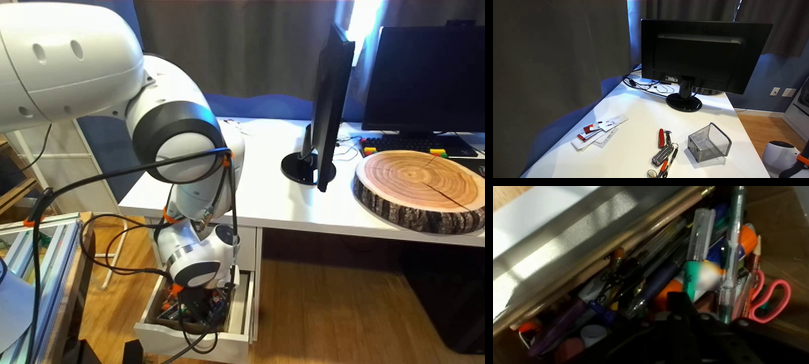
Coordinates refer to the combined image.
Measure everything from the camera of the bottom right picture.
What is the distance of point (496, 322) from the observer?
0.12m

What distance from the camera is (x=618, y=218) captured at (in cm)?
23.5

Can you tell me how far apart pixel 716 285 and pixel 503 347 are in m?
0.16

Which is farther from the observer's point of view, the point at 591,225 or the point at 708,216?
the point at 591,225

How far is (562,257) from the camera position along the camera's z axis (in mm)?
220

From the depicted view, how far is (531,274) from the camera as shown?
0.21 metres

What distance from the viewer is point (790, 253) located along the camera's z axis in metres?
0.21

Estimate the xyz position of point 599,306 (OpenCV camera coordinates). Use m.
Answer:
(-0.036, 0.022, 0.158)

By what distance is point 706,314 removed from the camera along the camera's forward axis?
0.13 m

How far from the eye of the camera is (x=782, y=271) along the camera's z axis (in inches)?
8.97

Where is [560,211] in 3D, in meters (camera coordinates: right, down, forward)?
(-0.044, -0.030, 0.110)

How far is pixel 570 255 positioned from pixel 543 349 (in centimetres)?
9.7

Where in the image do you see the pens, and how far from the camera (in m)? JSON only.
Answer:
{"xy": [660, 282], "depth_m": 0.176}

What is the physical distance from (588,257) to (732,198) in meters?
0.12

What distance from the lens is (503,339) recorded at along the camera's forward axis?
0.469 feet

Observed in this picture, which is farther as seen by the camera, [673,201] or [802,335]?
[802,335]

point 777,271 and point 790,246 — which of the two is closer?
point 790,246

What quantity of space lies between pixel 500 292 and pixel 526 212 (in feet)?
0.44
